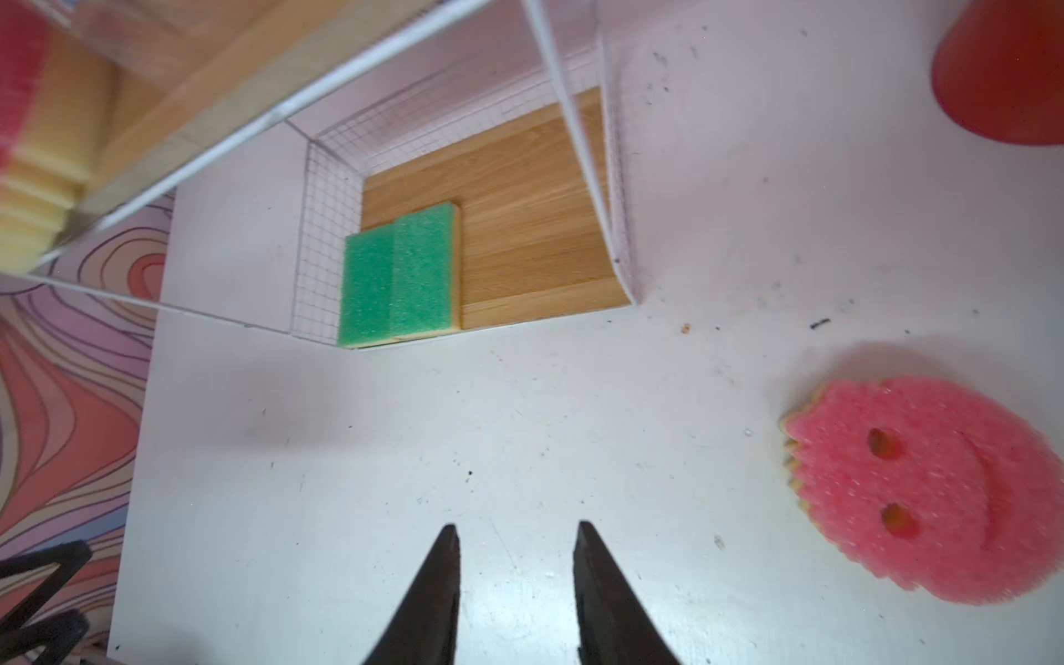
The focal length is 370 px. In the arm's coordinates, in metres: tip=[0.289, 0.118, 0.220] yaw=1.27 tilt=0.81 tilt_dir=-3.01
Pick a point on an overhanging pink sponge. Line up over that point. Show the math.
Overhanging pink sponge: at (929, 481)
Spot straight below the gripper: (627, 474)
Error right in the image ≈ 0.152 m
Error up in the image ≈ 0.006 m
Image right, in the arm's axes = (cos(yaw), sin(yaw)) = (cos(1.27), sin(1.27)) = (0.296, 0.955)
Image up, in the arm's axes = (-sin(yaw), cos(yaw)) = (-0.955, 0.296)
Move = error right · image right + error up · image up = 0.152 · (0.296, 0.955) + 0.006 · (-0.955, 0.296) = (0.039, 0.147) m
Target = tip + move = (0.289, 0.118) + (0.039, 0.147) = (0.328, 0.265) m
Distance to move = √(0.039² + 0.147²) = 0.152 m
Lined up before the move (within 0.02 m)? 0.152 ≥ 0.02, so no
